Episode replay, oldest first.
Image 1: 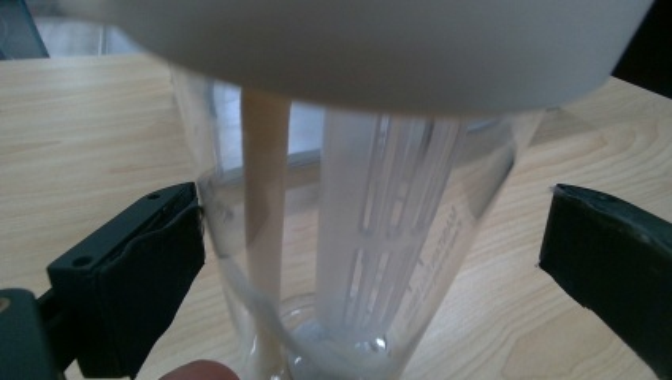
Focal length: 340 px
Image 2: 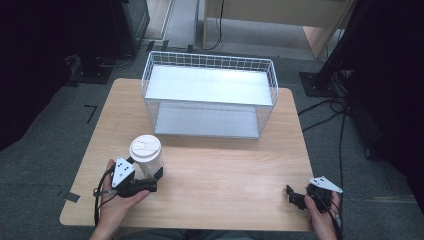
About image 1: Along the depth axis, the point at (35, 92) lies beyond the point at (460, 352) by 15.8 centimetres.
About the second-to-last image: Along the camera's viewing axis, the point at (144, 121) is 30.5 centimetres out.
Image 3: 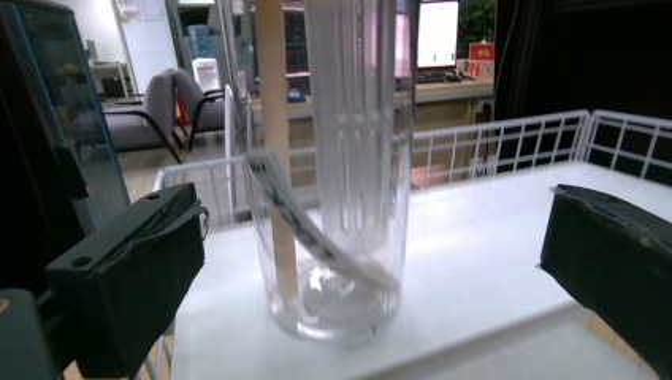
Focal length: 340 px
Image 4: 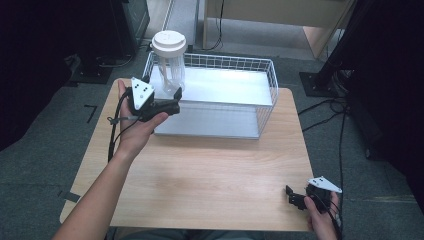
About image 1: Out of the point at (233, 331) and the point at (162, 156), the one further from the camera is the point at (162, 156).
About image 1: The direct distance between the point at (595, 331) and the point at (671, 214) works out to 16.5 centimetres.
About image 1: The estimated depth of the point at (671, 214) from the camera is 27.2 centimetres.
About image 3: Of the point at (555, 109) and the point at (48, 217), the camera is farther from the point at (555, 109).
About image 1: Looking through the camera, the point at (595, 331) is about 18.4 centimetres away.
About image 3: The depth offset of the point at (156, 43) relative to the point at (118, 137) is 93.9 centimetres.
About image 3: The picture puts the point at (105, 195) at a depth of 149.7 centimetres.
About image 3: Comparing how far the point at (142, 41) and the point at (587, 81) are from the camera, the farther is the point at (142, 41).
